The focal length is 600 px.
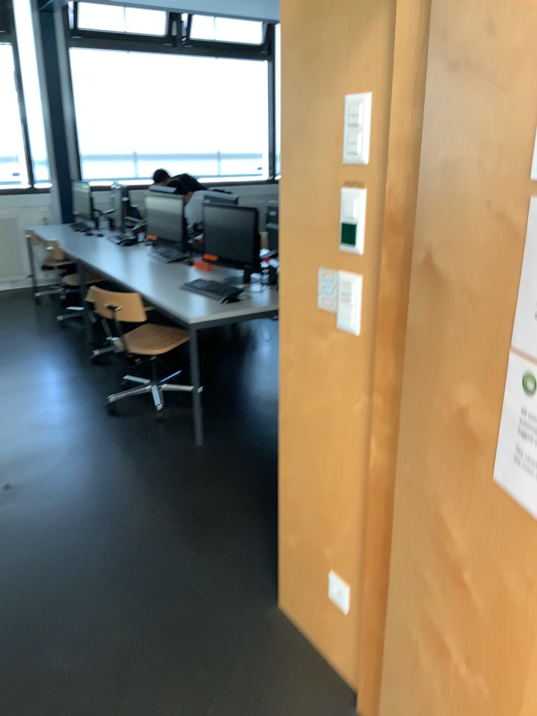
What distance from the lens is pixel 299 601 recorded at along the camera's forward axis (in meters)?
1.89

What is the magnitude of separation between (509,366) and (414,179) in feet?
1.43

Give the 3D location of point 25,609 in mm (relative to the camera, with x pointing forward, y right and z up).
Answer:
(2123, -859, -920)

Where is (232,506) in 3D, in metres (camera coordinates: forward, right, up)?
(2.75, -0.16, -0.72)

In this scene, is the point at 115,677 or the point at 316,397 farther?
the point at 115,677

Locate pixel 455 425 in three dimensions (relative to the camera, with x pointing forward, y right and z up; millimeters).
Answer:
(1026, 323, -129)

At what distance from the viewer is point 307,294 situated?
5.19 ft

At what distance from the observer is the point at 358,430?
1.49m

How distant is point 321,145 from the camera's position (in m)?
1.42

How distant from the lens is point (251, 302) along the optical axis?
11.0ft

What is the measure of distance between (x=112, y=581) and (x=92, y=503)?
1.87 feet

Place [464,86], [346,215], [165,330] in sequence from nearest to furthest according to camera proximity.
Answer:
[464,86]
[346,215]
[165,330]

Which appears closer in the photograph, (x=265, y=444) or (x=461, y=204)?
(x=461, y=204)

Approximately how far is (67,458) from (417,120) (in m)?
2.64

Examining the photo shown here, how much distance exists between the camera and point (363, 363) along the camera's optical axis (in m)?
1.44

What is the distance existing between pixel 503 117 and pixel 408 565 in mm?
846

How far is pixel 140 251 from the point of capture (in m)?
4.83

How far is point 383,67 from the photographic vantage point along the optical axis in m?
1.21

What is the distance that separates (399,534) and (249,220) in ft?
8.82

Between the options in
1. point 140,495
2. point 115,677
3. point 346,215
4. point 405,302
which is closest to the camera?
point 405,302

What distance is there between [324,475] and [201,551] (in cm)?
101

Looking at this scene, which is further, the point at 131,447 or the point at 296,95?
the point at 131,447

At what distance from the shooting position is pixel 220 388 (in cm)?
414
